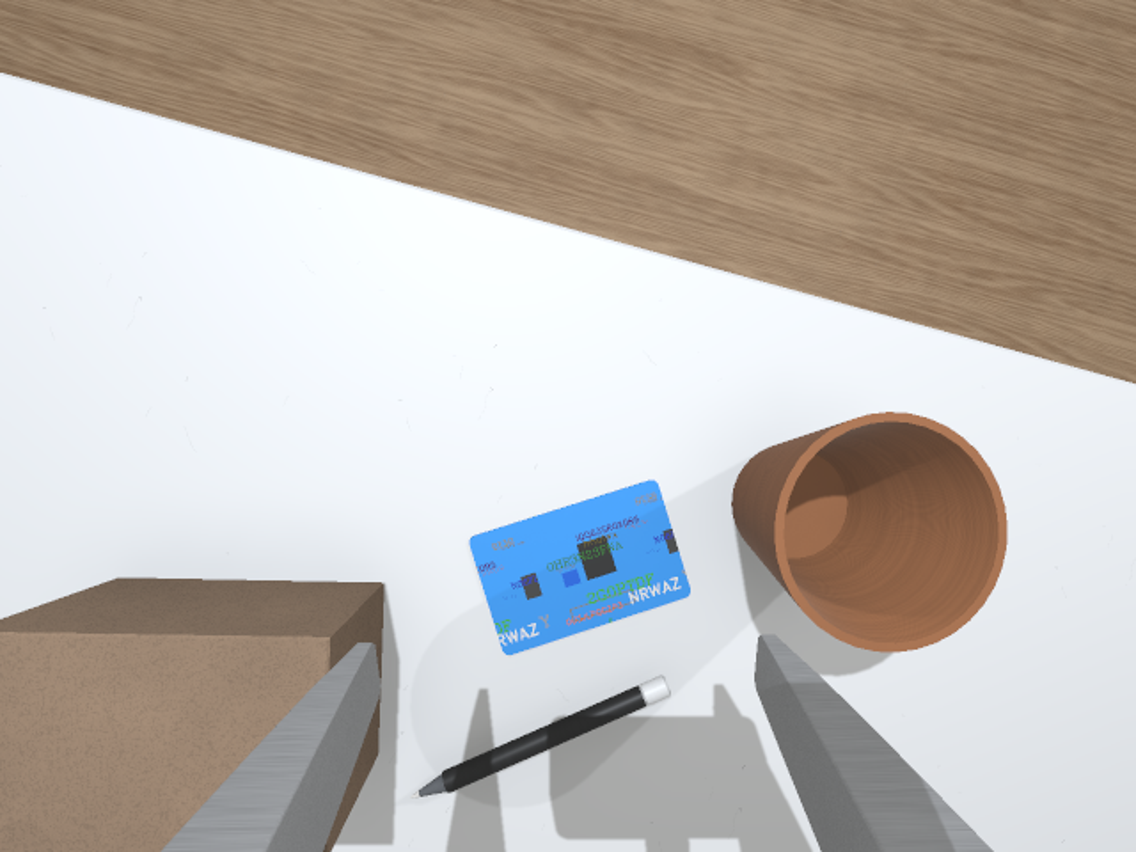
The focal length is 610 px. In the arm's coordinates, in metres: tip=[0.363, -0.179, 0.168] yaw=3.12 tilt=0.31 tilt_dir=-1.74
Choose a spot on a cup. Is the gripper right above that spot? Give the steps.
Cup: at (877, 528)
Where the gripper would land: (553, 553)
Error right in the image ≈ 0.132 m
Error up in the image ≈ 0.011 m
Image right, in the arm's axes = (cos(yaw), sin(yaw)) = (cos(3.12), sin(3.12)) = (-1.000, 0.022)
Image up, in the arm's axes = (-sin(yaw), cos(yaw)) = (-0.022, -1.000)
Move = error right · image right + error up · image up = 0.132 · (-1.000, 0.022) + 0.011 · (-0.022, -1.000) = (-0.132, -0.008) m
Goal = tip + move = (0.363, -0.179) + (-0.132, -0.008) = (0.231, -0.187) m
Distance to move = √((-0.132)² + (-0.008)²) = 0.132 m
Lined up (within 0.02 m)? 0.132 ≥ 0.02, so no
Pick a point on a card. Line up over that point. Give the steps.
Card: at (579, 567)
Where the gripper would land: (553, 553)
Error right in the image ≈ 0.012 m
Error up in the image ≈ -0.007 m
Image right, in the arm's axes = (cos(yaw), sin(yaw)) = (cos(3.12), sin(3.12)) = (-1.000, 0.022)
Image up, in the arm's axes = (-sin(yaw), cos(yaw)) = (-0.022, -1.000)
Move = error right · image right + error up · image up = 0.012 · (-1.000, 0.022) + (-0.007) · (-0.022, -1.000) = (-0.012, 0.007) m
Goal = tip + move = (0.363, -0.179) + (-0.012, 0.007) = (0.351, -0.172) m
Distance to move = √((-0.012)² + 0.007²) = 0.014 m
Lined up before moving (within 0.02 m)? 0.014 < 0.02, so yes
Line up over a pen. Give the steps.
Pen: at (547, 737)
Where the gripper would land: (553, 553)
Error right in the image ≈ -0.003 m
Error up in the image ≈ -0.075 m
Image right, in the arm's axes = (cos(yaw), sin(yaw)) = (cos(3.12), sin(3.12)) = (-1.000, 0.022)
Image up, in the arm's axes = (-sin(yaw), cos(yaw)) = (-0.022, -1.000)
Move = error right · image right + error up · image up = -0.003 · (-1.000, 0.022) + (-0.075) · (-0.022, -1.000) = (0.005, 0.075) m
Goal = tip + move = (0.363, -0.179) + (0.005, 0.075) = (0.368, -0.104) m
Distance to move = √(0.005² + 0.075²) = 0.075 m
Lined up before moving (within 0.02 m)? 0.075 ≥ 0.02, so no
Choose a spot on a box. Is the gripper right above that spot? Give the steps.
Box: at (160, 700)
Where the gripper would land: (553, 553)
Error right in the image ≈ -0.123 m
Error up in the image ≈ -0.028 m
Image right, in the arm's axes = (cos(yaw), sin(yaw)) = (cos(3.12), sin(3.12)) = (-1.000, 0.022)
Image up, in the arm's axes = (-sin(yaw), cos(yaw)) = (-0.022, -1.000)
Move = error right · image right + error up · image up = -0.123 · (-1.000, 0.022) + (-0.028) · (-0.022, -1.000) = (0.124, 0.025) m
Goal = tip + move = (0.363, -0.179) + (0.124, 0.025) = (0.487, -0.154) m
Distance to move = √(0.124² + 0.025²) = 0.126 m
Lined up (within 0.02 m)? 0.126 ≥ 0.02, so no
